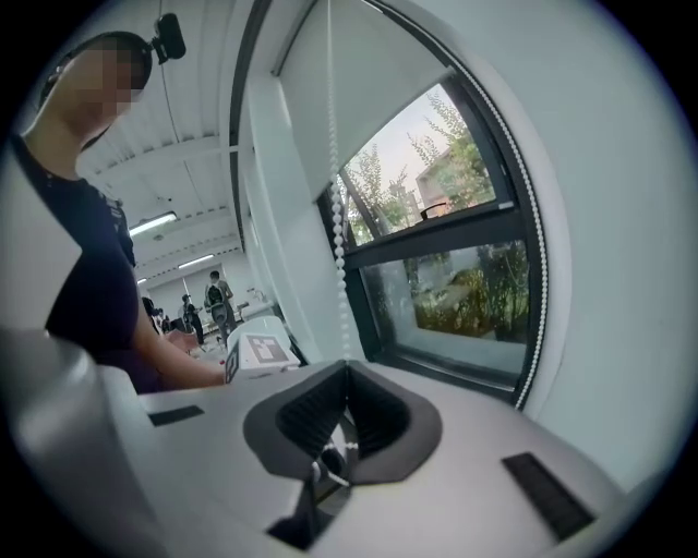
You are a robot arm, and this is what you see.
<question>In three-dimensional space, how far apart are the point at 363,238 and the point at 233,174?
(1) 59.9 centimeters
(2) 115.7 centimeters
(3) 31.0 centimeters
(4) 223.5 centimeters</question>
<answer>(4) 223.5 centimeters</answer>
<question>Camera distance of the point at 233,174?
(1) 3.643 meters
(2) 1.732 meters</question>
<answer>(2) 1.732 meters</answer>
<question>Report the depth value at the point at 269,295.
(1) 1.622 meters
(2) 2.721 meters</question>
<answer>(2) 2.721 meters</answer>
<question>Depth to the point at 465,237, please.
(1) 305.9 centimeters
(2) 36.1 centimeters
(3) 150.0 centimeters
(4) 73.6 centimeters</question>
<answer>(2) 36.1 centimeters</answer>
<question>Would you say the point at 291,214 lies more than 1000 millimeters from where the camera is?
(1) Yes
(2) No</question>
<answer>(2) No</answer>
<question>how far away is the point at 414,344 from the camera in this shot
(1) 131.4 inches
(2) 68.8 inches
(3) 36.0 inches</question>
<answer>(3) 36.0 inches</answer>
